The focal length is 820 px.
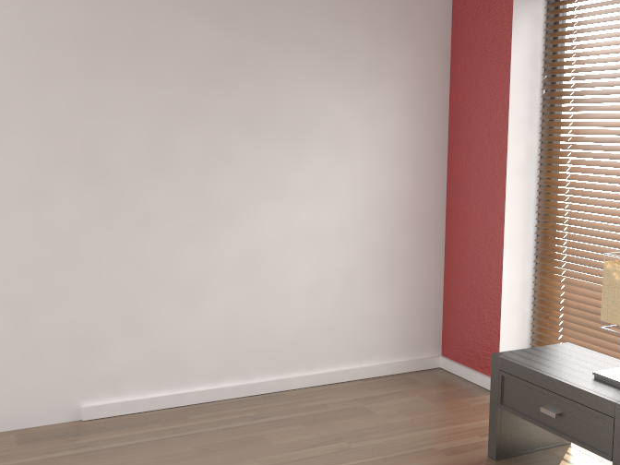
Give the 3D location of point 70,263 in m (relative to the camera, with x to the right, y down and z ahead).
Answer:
(-1.02, 0.13, 3.57)

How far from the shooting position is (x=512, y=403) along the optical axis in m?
3.09

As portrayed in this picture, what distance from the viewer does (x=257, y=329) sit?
398 cm

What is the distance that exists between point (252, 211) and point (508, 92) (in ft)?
4.41

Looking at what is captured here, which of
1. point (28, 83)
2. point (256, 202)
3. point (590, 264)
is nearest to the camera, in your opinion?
point (28, 83)

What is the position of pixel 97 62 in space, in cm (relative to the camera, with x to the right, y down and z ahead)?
(-89, -72, 351)

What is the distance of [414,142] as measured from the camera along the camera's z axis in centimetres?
423

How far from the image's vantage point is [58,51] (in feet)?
11.3

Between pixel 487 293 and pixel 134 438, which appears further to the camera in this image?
pixel 487 293

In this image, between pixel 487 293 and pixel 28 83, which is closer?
pixel 28 83

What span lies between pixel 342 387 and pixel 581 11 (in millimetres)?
2145

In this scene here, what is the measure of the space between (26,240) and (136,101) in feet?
2.44

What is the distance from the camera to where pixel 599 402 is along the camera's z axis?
267cm

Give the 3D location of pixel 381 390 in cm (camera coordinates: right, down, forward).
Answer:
(36, 79, 406)

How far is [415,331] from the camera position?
438cm

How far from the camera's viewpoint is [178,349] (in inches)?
150

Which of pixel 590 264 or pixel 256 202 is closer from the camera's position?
pixel 590 264

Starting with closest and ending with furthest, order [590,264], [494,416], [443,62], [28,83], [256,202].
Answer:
1. [494,416]
2. [28,83]
3. [590,264]
4. [256,202]
5. [443,62]

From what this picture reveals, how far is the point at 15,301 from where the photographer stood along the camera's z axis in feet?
11.5

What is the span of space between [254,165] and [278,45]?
57 cm

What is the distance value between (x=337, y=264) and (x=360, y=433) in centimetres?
94

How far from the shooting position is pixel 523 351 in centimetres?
320

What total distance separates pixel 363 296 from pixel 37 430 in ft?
5.42
